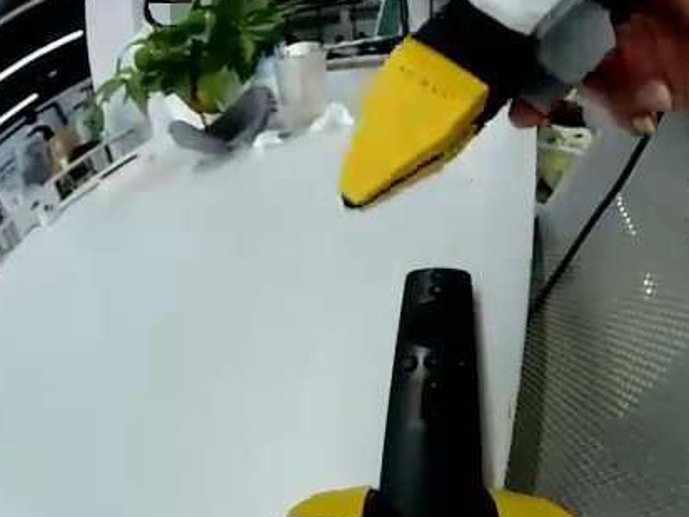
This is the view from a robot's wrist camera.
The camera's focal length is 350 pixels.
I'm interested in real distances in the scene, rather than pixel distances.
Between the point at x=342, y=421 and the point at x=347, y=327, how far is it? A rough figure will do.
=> 55 millimeters.
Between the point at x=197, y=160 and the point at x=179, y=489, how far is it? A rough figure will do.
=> 517 millimeters.
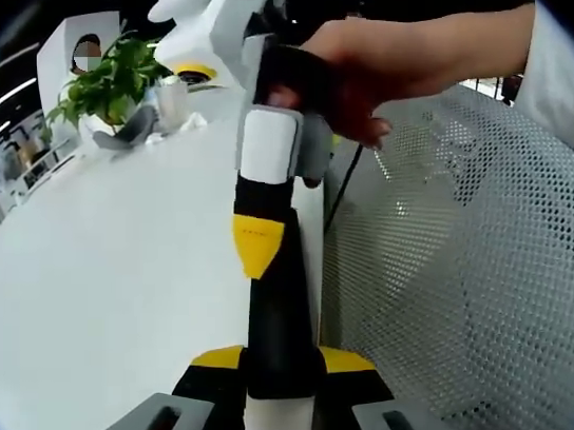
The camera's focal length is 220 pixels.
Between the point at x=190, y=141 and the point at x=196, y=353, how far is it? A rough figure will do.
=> 391 millimeters.
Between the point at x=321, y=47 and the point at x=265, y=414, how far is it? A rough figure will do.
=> 181 millimeters.
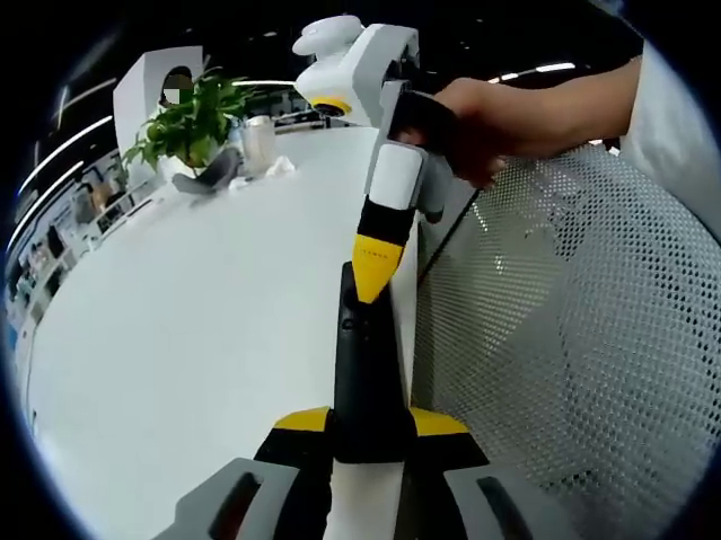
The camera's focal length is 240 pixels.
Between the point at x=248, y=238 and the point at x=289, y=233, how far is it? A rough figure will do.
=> 54 millimeters.
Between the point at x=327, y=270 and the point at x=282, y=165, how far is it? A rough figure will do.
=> 382 millimeters.
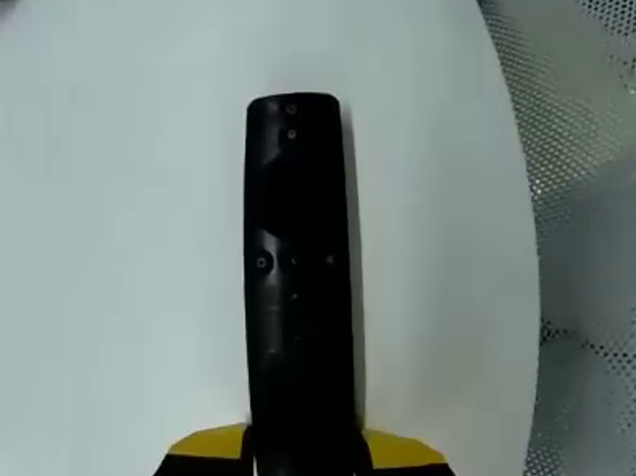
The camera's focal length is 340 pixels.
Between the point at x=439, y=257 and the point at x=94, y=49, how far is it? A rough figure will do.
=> 225 millimeters.
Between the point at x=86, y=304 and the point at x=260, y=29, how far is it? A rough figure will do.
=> 156 millimeters.
